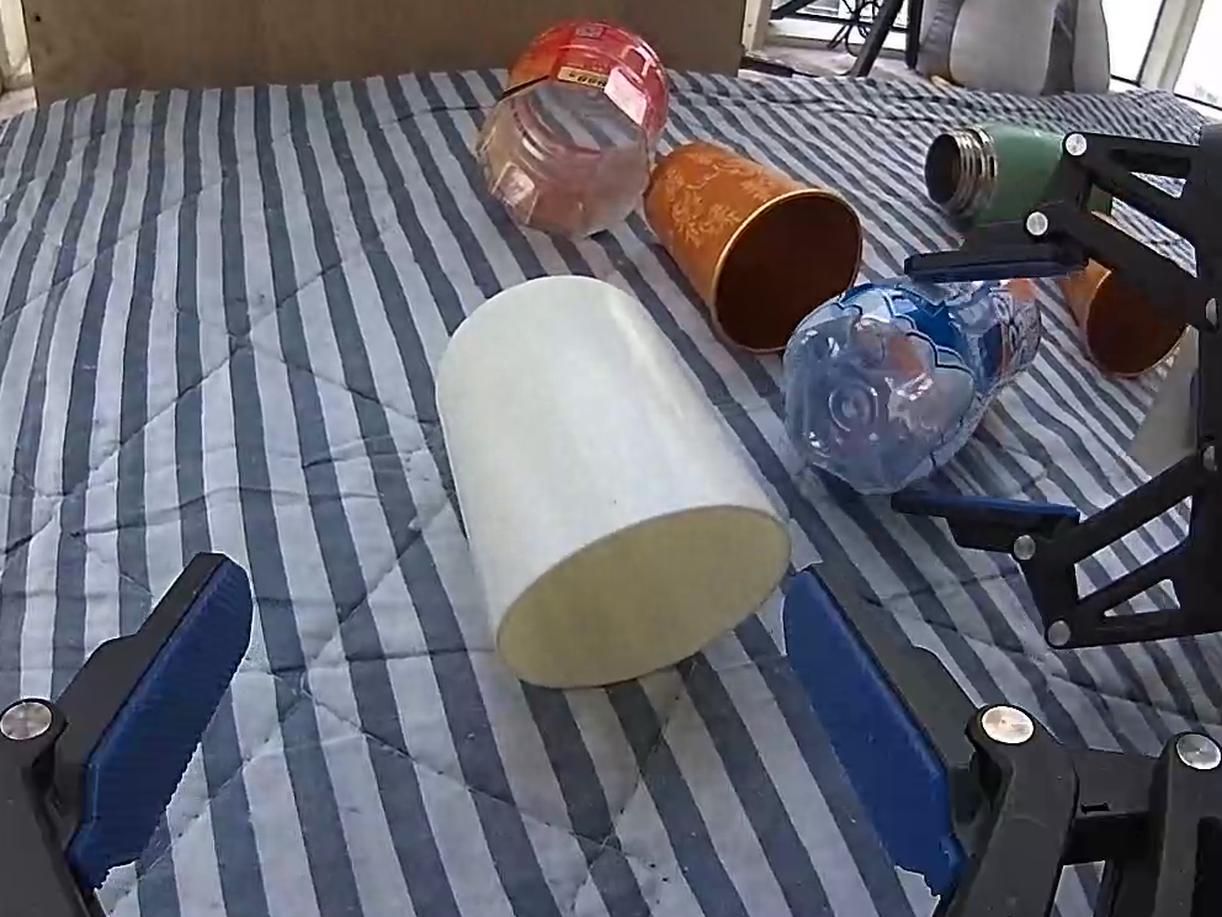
The red-labelled jar and the smaller copper cup at (723, 213) differ in depth, and the closer of them is the smaller copper cup.
The distance between the lens and the striped quilt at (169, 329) is 28 cm.
The width of the red-labelled jar is 7 cm.
